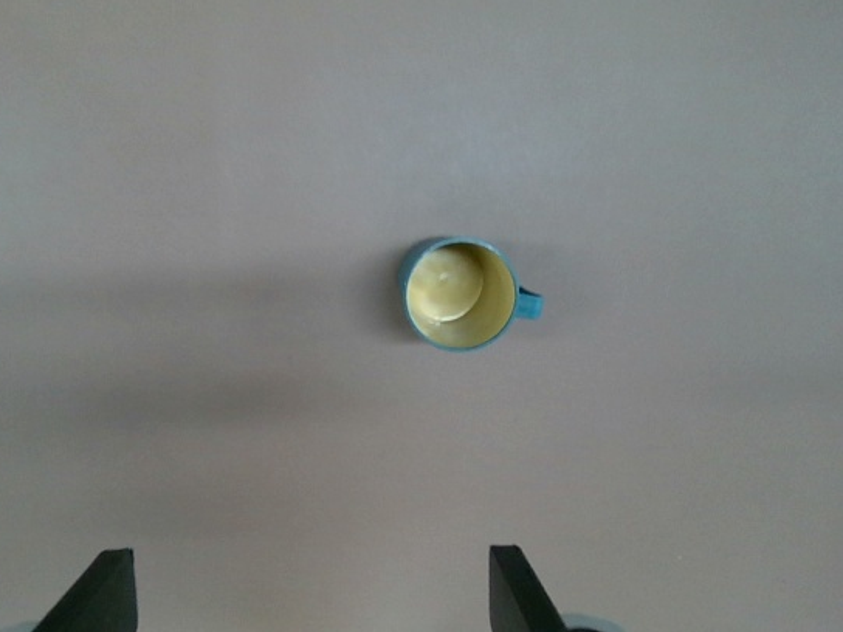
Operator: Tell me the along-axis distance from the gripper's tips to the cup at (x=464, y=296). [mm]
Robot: 363
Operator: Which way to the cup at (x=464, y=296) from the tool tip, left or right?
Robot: right
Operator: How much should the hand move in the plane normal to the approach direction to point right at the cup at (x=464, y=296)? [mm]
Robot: right 111, up 53
